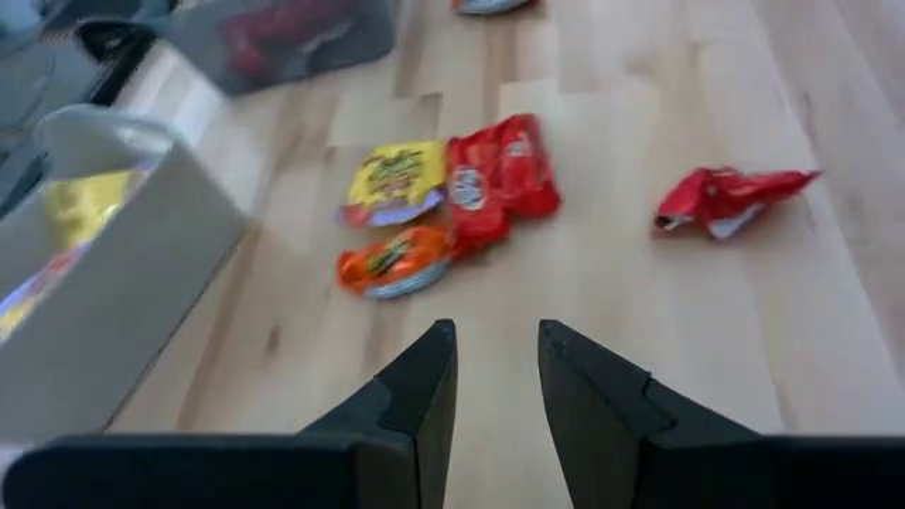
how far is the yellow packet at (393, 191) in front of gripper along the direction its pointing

19.2 cm.

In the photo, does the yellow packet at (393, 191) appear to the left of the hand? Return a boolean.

True

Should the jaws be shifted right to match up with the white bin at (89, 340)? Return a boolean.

False

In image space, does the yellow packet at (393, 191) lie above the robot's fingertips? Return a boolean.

True.

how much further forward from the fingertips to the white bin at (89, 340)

11.7 cm.

